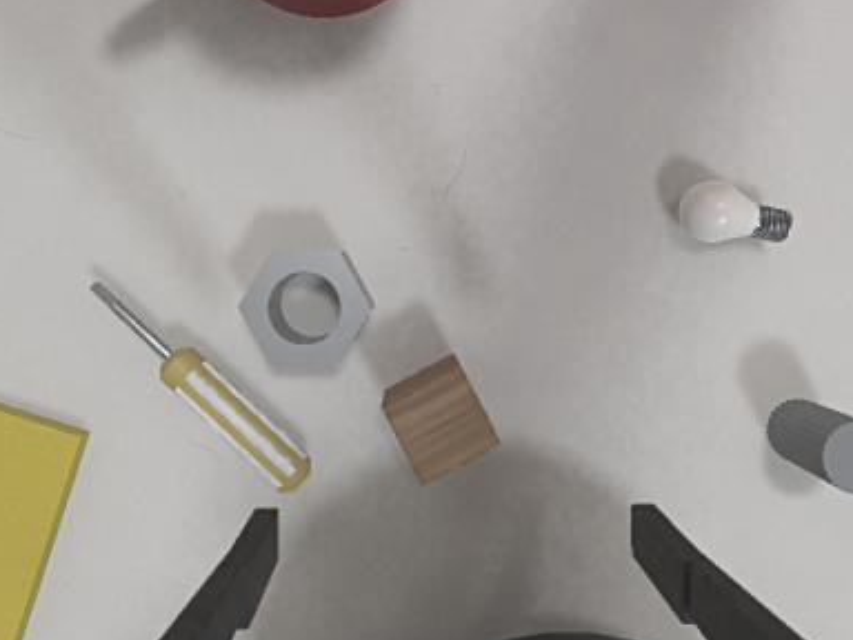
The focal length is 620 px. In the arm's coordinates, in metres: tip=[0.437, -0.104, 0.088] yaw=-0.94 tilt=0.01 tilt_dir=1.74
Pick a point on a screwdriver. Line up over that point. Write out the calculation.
Screwdriver: at (221, 405)
Going straight down, the gripper lands at: (445, 463)
Offset right in the picture: about -0.074 m
Offset up in the picture: about 0.016 m
Picture right, in the arm's axes = (cos(yaw), sin(yaw)) = (cos(-0.94), sin(-0.94)) = (0.590, -0.808)
Picture up, in the arm's axes = (-sin(yaw), cos(yaw)) = (0.808, 0.590)
Move = offset right * picture right + offset up * picture up = -0.074 * (0.590, -0.808) + 0.016 * (0.808, 0.590) = (-0.031, 0.069) m
Goal = tip + move = (0.437, -0.104) + (-0.031, 0.069) = (0.406, -0.035) m
Distance to move = sqrt((-0.031)^2 + 0.069^2) = 0.076 m
Lined up before moving (within 0.02 m)? 0.076 >= 0.02, so no
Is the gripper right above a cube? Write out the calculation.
Cube: at (438, 418)
Going straight down, the gripper lands at: (445, 463)
Offset right in the picture: about -0.002 m
Offset up in the picture: about 0.014 m
Picture right, in the arm's axes = (cos(yaw), sin(yaw)) = (cos(-0.94), sin(-0.94)) = (0.590, -0.808)
Picture up, in the arm's axes = (-sin(yaw), cos(yaw)) = (0.808, 0.590)
Move = offset right * picture right + offset up * picture up = -0.002 * (0.590, -0.808) + 0.014 * (0.808, 0.590) = (0.010, 0.010) m
Goal = tip + move = (0.437, -0.104) + (0.010, 0.010) = (0.447, -0.094) m
Distance to move = sqrt(0.010^2 + 0.010^2) = 0.014 m
Lined up (within 0.02 m)? 0.014 < 0.02, so yes
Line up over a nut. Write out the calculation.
Nut: at (272, 316)
Going straight down, the gripper lands at: (445, 463)
Offset right in the picture: about -0.057 m
Offset up in the picture: about 0.045 m
Picture right, in the arm's axes = (cos(yaw), sin(yaw)) = (cos(-0.94), sin(-0.94)) = (0.590, -0.808)
Picture up, in the arm's axes = (-sin(yaw), cos(yaw)) = (0.808, 0.590)
Move = offset right * picture right + offset up * picture up = -0.057 * (0.590, -0.808) + 0.045 * (0.808, 0.590) = (0.003, 0.073) m
Goal = tip + move = (0.437, -0.104) + (0.003, 0.073) = (0.440, -0.031) m
Distance to move = sqrt(0.003^2 + 0.073^2) = 0.073 m
Lined up before moving (within 0.02 m)? 0.073 >= 0.02, so no
